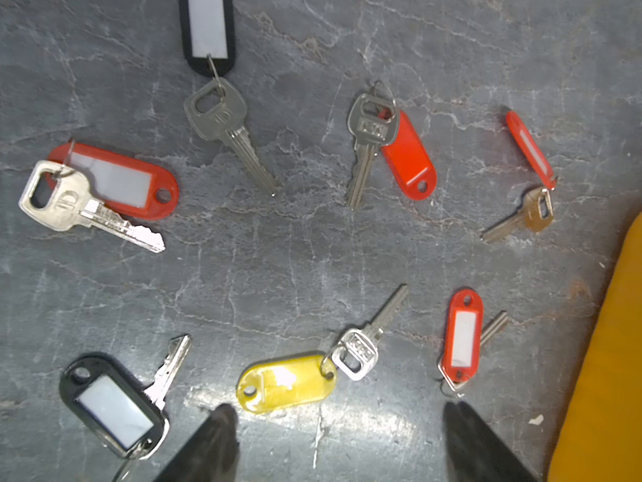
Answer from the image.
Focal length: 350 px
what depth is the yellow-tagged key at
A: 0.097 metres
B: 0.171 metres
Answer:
B: 0.171 metres
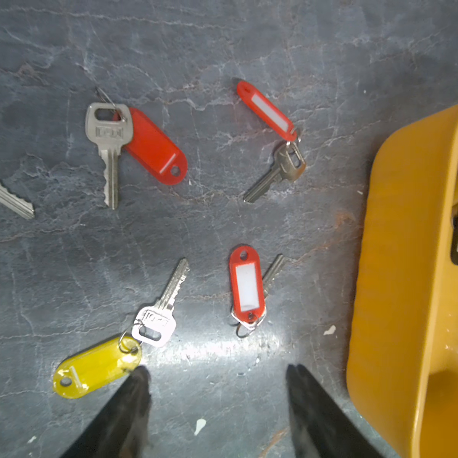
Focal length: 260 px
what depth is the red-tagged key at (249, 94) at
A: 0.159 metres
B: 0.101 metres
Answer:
A: 0.159 metres
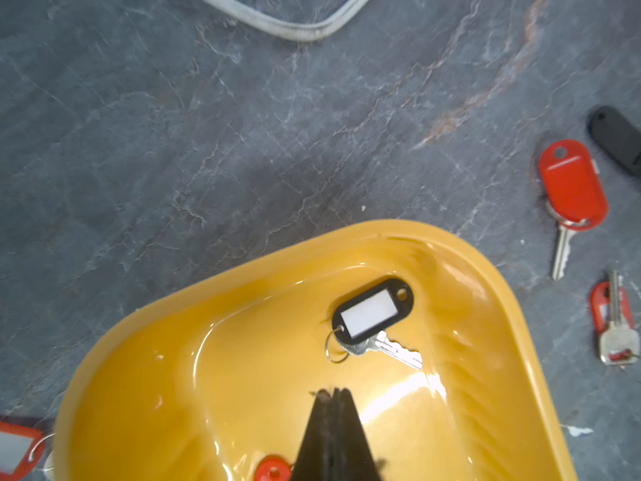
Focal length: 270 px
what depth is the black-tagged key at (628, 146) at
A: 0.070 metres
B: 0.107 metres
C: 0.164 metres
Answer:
C: 0.164 metres
